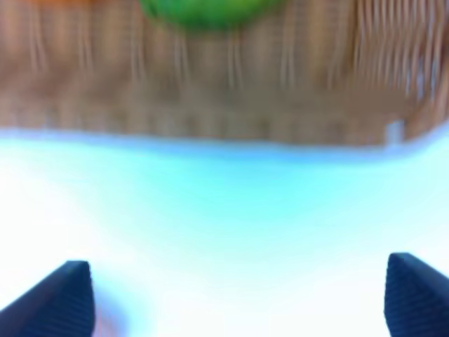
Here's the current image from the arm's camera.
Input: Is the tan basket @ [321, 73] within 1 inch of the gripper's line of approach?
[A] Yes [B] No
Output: B
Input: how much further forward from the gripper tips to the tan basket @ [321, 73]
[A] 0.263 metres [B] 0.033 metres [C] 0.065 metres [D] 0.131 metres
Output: D
